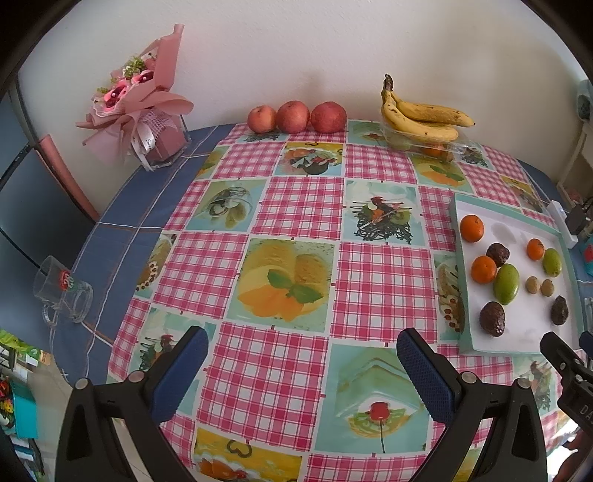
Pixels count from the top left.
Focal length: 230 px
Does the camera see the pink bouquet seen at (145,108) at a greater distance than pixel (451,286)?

yes

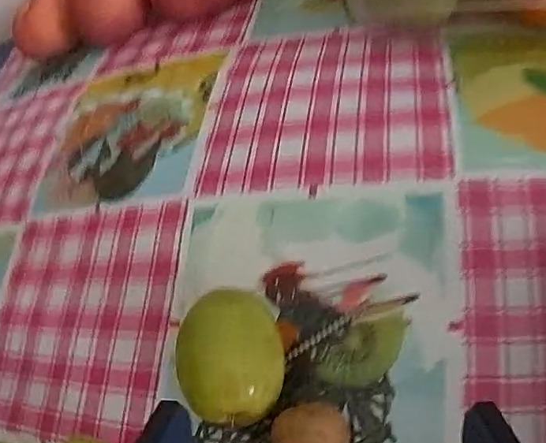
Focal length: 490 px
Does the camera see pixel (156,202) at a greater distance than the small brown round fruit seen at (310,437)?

yes

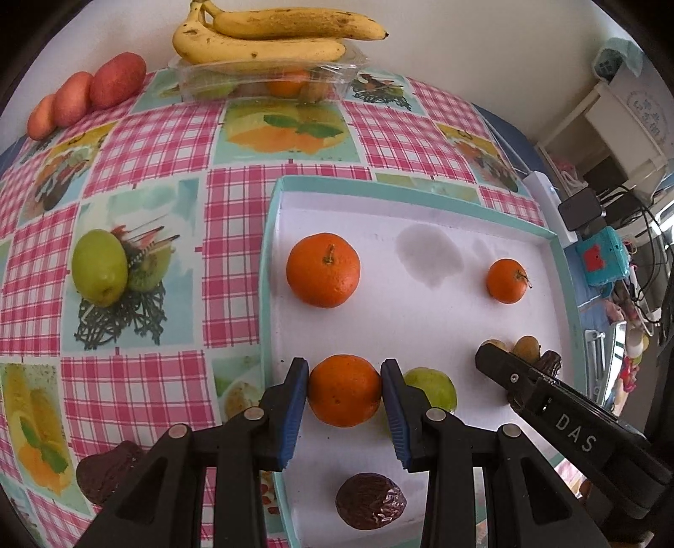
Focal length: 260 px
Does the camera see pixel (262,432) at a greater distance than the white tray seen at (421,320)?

no

